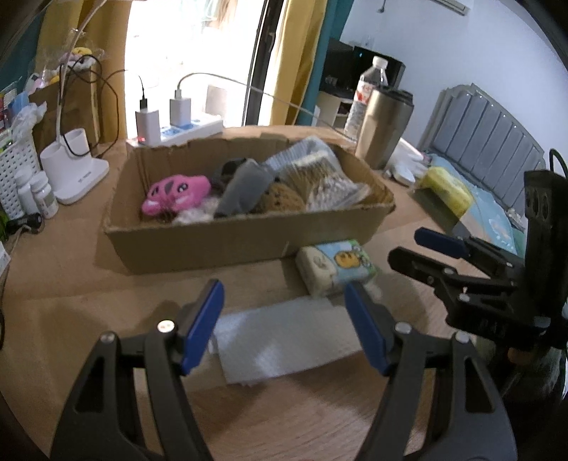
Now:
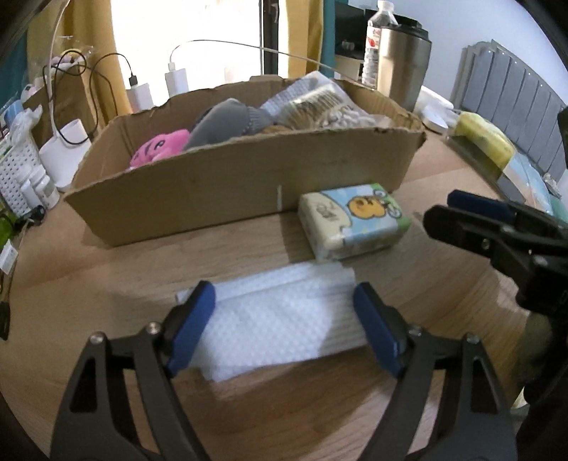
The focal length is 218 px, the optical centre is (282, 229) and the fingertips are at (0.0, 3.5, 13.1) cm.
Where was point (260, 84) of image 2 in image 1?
[268, 141]
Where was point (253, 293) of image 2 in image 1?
[263, 319]
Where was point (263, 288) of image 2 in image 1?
[270, 315]
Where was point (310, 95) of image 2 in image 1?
[309, 161]
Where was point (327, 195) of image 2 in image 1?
[320, 249]
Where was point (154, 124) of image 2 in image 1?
[172, 162]
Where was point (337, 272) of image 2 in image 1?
[326, 305]
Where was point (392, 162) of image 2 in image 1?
[368, 225]
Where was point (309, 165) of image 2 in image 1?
[311, 230]
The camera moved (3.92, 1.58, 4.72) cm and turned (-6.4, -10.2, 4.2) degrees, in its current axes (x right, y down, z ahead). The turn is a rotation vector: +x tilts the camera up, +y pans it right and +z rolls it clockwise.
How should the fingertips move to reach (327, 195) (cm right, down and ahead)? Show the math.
In image 1: (320, 249)
Lens distortion: small
Without the rotation = (320, 249) rotated by (6.4, 10.2, -4.2) degrees = (362, 220)
Disparity in x = 362 - 327 = 35 px
Pixels from centre = 362 - 282 = 80 px
Depth = (focal length * move right - pixels from centre * move ahead) / disparity = (218 * 3.92 - 80 * 4.72) / 35 = (854.56 - 377.6) / 35 = 476.96 / 35 = 13.6 cm
Right of the camera = (x - centre x) * depth / focal length = (327 - 282) * 13.6 / 218 = 2.8 cm
Down from the camera = (y - centre y) * depth / focal length = (195 - 229) * 13.6 / 218 = -2.1 cm
From the fingertips = (right, down, depth) - fingertips = (2.8, -2.1, 13.6) - (0.0, 3.5, 13.1) = (2.8, -5.6, 0.5) cm
Between the fingers? no
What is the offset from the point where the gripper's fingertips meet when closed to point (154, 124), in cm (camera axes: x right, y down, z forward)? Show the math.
In image 1: (172, 162)
Lens distortion: too large to triangulate
Estimated depth ~ 17.5 cm
Right of the camera ~ -13.0 cm
Down from the camera ~ -10.7 cm
From the fingertips = (right, down, depth) - fingertips = (-13.0, -10.7, 17.5) - (0.0, 3.5, 13.1) = (-13.0, -14.2, 4.4) cm
Between the fingers? no
